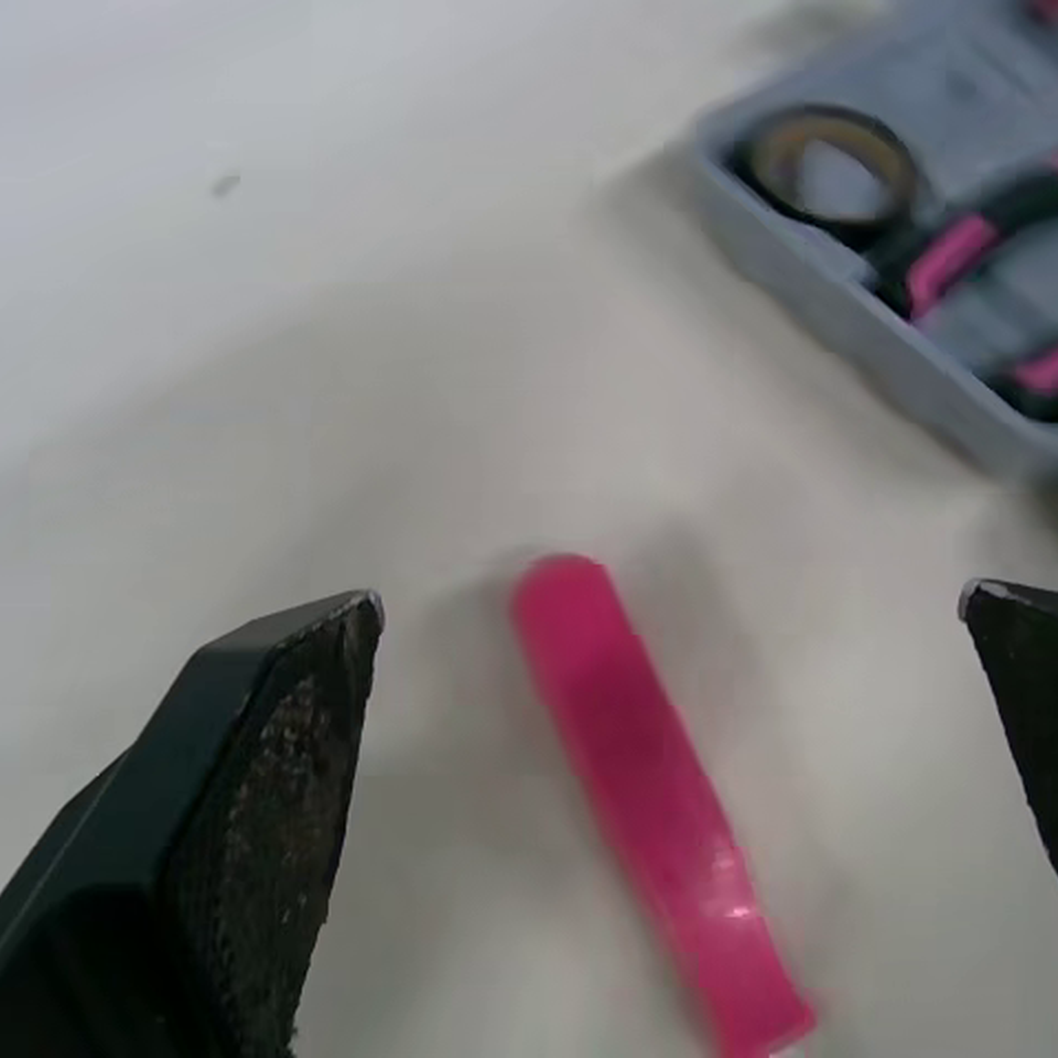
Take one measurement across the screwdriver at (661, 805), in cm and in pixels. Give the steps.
Real size ≈ 1.9 cm
Endpoints: (603, 833), (710, 782)
Size in pixels = √((710 − 603)² + (833 − 782)²) = 119 px
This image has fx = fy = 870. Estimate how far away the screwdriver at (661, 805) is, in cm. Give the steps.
Distance = focal length × real size ÷ size in pixels = 870 × 1.9 ÷ 119 = 13.9 cm
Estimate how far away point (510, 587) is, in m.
0.165
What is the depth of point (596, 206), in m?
0.211
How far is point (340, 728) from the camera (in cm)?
8.9
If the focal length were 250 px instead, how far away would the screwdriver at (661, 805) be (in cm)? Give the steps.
Distance = focal length × real size ÷ size in pixels = 250 × 1.9 ÷ 119 = 4.0 cm
